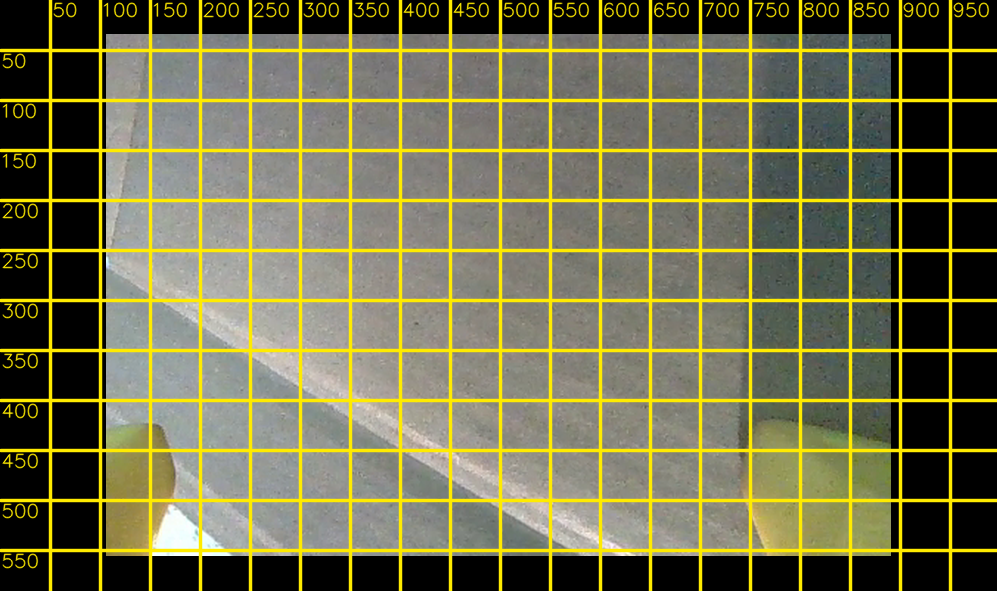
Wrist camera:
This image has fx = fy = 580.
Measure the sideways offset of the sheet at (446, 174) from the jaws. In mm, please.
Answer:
Left by 2 mm
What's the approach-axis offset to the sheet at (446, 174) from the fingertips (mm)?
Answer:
~48 mm
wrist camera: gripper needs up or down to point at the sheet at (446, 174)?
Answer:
Up
